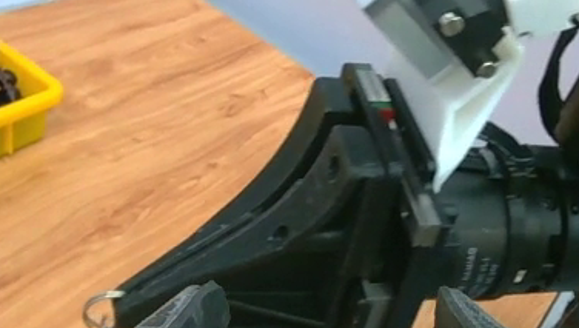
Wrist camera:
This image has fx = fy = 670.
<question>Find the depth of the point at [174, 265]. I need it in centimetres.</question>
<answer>About 24.3cm</answer>
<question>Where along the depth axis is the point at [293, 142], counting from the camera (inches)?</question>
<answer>About 9.2in</answer>
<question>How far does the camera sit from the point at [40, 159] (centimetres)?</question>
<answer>About 65.7cm</answer>
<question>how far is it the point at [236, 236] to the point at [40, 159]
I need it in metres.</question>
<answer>About 0.479m</answer>
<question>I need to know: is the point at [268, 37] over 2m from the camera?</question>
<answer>No</answer>
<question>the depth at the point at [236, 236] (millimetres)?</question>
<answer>About 232mm</answer>
